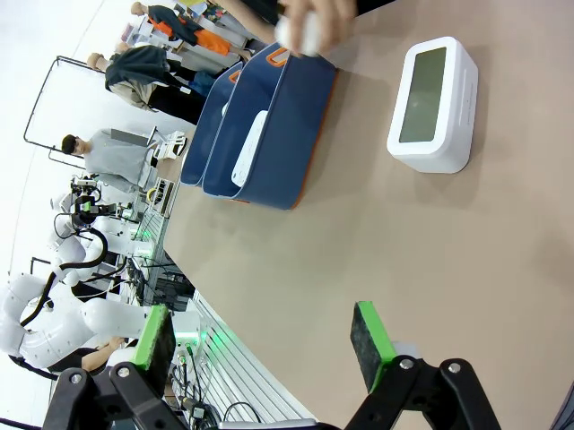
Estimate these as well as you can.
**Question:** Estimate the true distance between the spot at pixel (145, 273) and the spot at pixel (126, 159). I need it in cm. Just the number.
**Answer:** 103.0

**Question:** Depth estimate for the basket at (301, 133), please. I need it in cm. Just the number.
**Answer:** 46.6

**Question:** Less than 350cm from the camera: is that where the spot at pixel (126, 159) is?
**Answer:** Yes.

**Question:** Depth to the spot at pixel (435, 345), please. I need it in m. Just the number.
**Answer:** 0.254

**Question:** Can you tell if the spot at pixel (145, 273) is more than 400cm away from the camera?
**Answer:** No.

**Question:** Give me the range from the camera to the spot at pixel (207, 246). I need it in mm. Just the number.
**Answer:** 773

